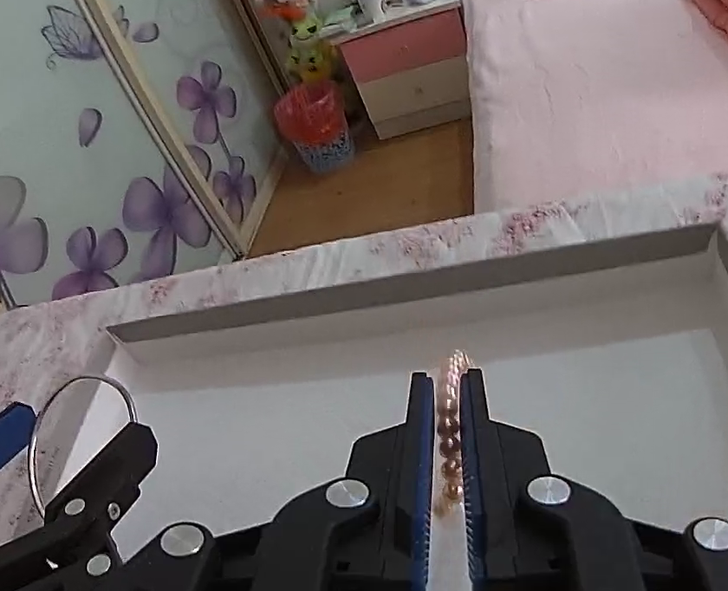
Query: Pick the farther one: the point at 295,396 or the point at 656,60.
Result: the point at 656,60
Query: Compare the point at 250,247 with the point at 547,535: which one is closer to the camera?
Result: the point at 547,535
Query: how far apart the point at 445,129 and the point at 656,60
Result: 3.4 ft
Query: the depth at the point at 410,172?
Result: 5.8 ft
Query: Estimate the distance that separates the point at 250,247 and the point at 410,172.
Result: 2.0 ft
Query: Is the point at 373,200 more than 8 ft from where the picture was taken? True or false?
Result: false
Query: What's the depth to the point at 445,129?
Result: 6.2 ft
